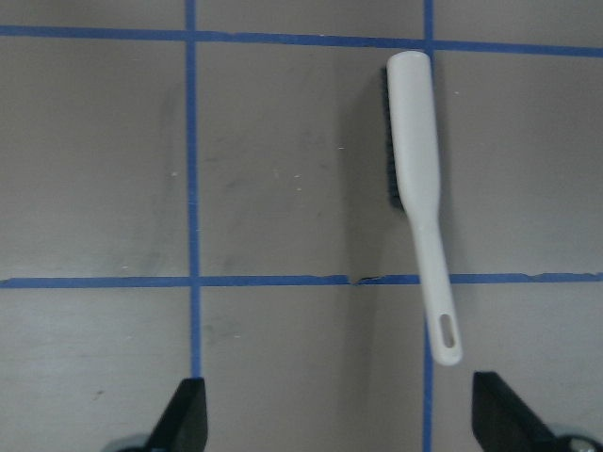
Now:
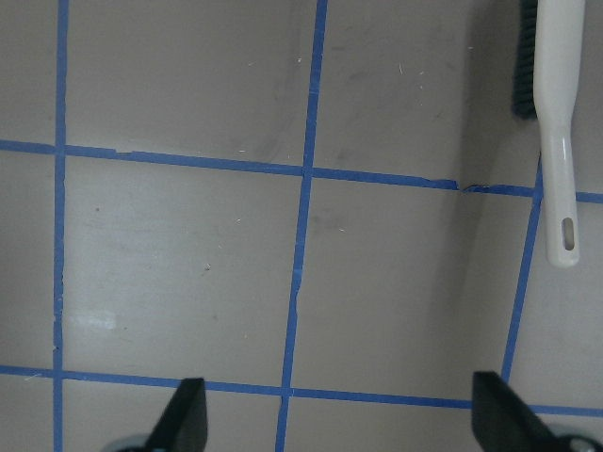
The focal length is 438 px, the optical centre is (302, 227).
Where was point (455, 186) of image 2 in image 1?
[346, 281]
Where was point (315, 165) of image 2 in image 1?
[202, 274]
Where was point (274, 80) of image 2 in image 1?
[151, 195]
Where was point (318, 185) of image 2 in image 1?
[208, 294]
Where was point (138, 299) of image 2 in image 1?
[27, 433]
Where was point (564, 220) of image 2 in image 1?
[442, 317]
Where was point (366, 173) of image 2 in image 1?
[254, 277]
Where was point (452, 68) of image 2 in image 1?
[327, 168]
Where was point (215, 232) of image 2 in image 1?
[104, 352]
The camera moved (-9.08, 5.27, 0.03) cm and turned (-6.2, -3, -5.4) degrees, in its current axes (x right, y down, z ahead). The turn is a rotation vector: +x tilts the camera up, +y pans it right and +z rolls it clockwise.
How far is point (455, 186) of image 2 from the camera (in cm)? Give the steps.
Match in image 1: (346, 281)
Lens distortion: small
Corrected for the turn = (346, 281) rotated by (6.2, 3, 5.4) degrees = (366, 239)
Disparity in x = 366 - 455 = -89 px
Pixels from centre = 366 - 302 = 64 px
Depth = (focal length × move right - pixels from centre × move ahead) / disparity = (438 × (-9.08) - 64 × 0.03) / (-89) = (-3977.04 - 1.92) / (-89) = -3978.96 / (-89) = 44.7 cm
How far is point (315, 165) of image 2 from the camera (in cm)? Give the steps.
Match in image 1: (202, 274)
Lens distortion: small
Corrected for the turn = (202, 274) rotated by (6.2, 3, 5.4) degrees = (225, 218)
Disparity in x = 225 - 315 = -90 px
Pixels from centre = 225 - 302 = -77 px
Depth = (focal length × move right - pixels from centre × move ahead) / disparity = (438 × (-9.08) - (-77) × 0.03) / (-90) = (-3977.04 - (-2.31)) / (-90) = -3974.73 / (-90) = 44.2 cm
